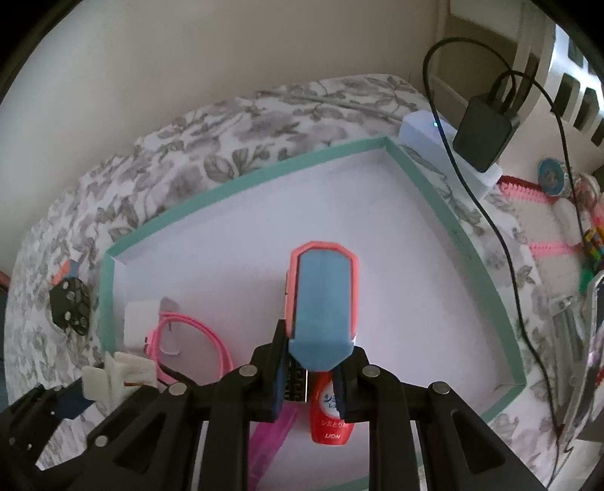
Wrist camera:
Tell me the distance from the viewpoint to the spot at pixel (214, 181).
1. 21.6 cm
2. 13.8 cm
1
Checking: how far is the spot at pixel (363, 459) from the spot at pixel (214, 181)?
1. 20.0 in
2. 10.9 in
2
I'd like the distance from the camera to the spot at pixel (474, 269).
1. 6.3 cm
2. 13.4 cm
2
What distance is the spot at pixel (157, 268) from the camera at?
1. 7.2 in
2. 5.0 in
1
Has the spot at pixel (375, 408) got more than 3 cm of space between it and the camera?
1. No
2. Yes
2
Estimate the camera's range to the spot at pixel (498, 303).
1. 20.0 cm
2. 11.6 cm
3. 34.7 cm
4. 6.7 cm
2
